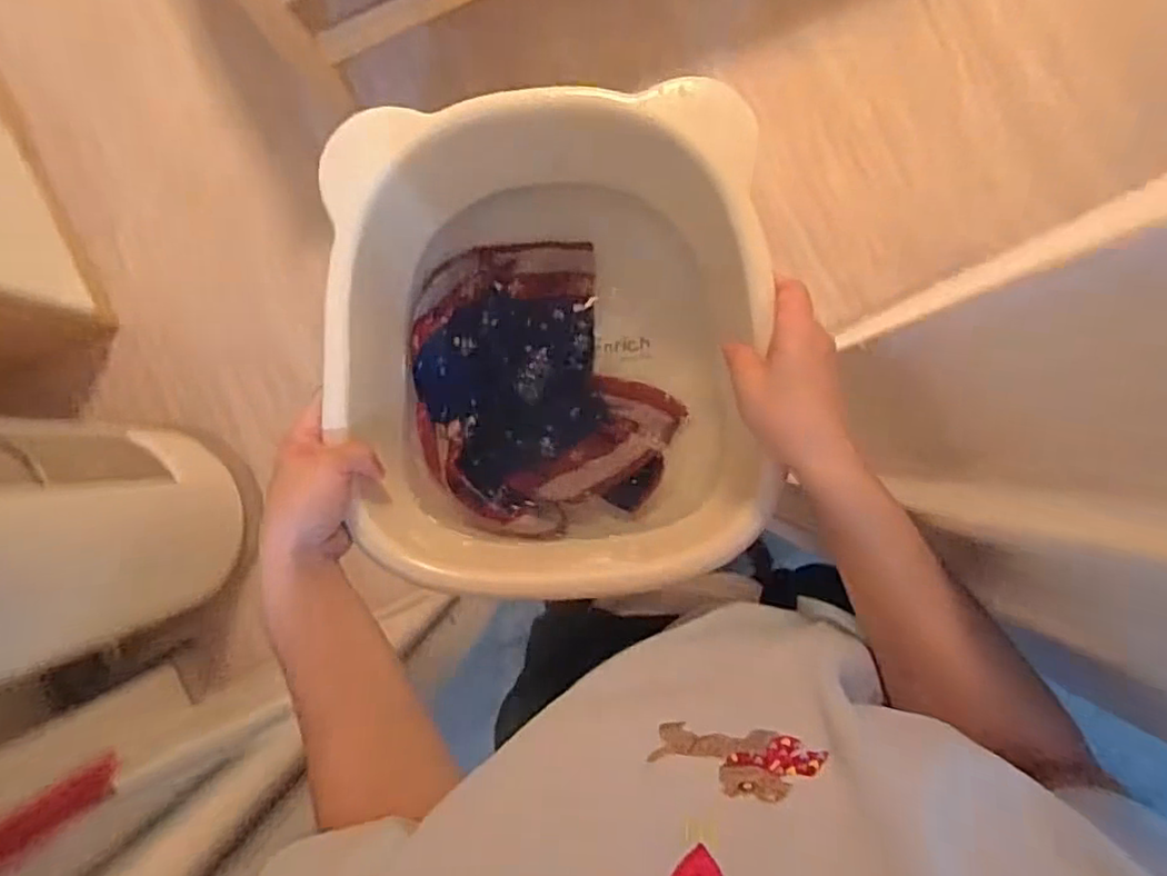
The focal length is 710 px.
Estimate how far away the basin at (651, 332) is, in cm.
53.2
